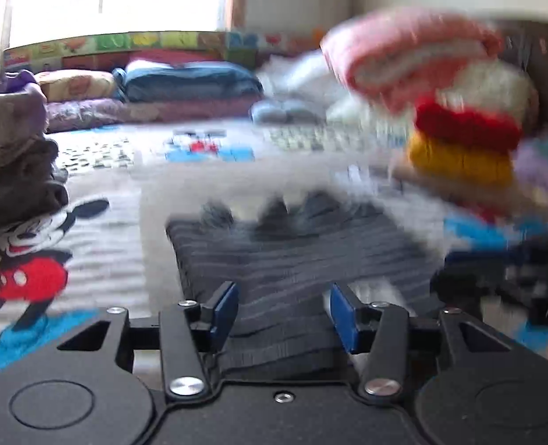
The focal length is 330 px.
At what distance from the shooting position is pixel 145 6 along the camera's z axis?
1.37m

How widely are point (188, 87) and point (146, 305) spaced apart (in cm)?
111.6

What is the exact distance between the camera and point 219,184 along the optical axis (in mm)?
491

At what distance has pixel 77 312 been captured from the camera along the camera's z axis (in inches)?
8.49

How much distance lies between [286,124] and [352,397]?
105.7 centimetres

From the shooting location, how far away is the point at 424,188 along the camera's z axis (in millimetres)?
517

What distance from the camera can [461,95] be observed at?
782 mm

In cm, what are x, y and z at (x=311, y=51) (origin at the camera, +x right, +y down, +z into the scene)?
(21.2, -99.3, 172.3)

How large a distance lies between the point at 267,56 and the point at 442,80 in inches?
43.02

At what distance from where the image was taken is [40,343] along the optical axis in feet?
0.59

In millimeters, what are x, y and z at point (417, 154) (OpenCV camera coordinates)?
(236, -110, 497)

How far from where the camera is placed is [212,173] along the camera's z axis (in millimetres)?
539

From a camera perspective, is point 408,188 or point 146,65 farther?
point 146,65

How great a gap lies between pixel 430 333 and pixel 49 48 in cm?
179.8

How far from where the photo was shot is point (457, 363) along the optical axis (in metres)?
0.06

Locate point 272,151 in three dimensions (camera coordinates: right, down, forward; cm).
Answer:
(-0.4, -15.4, 70.1)

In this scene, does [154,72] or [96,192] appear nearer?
[96,192]

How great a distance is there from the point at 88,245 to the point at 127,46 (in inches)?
57.17

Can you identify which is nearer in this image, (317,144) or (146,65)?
(317,144)

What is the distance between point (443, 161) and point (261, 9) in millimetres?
1564

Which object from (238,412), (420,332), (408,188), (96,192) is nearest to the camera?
(238,412)

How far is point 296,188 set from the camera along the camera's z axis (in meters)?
0.49

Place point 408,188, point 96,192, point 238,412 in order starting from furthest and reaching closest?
1. point 408,188
2. point 96,192
3. point 238,412
